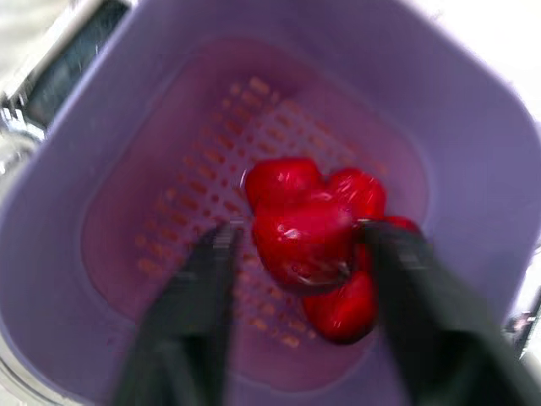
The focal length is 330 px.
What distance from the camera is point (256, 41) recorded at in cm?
14.4

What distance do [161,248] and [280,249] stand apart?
7.5 centimetres

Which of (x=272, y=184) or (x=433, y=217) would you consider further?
(x=433, y=217)

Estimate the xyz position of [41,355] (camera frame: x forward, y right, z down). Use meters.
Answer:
(0.081, -0.056, 0.037)

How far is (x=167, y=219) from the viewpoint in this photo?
14.6 centimetres

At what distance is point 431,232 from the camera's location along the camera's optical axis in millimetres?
162

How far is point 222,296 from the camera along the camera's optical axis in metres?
0.064

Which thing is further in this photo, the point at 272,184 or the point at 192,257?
the point at 272,184

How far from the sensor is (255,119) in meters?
0.159

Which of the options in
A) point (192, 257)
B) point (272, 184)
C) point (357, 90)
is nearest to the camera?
point (192, 257)

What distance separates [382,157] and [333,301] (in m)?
0.076

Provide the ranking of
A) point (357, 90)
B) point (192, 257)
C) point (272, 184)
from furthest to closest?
point (357, 90)
point (272, 184)
point (192, 257)

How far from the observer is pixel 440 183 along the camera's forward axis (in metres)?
0.159

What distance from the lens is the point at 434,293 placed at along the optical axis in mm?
61

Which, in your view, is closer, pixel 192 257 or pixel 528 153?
pixel 192 257

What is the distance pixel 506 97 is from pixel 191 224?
0.440 feet

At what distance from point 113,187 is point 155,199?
0.018 metres

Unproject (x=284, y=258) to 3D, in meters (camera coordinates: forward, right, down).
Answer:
(0.090, 0.004, 0.015)

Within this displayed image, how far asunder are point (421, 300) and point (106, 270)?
0.117m

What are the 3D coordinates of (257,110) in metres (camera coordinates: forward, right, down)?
(0.159, -0.007, -0.045)

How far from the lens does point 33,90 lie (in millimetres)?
79

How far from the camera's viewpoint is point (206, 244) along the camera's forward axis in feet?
0.264

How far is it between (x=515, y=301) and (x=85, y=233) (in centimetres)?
16.4
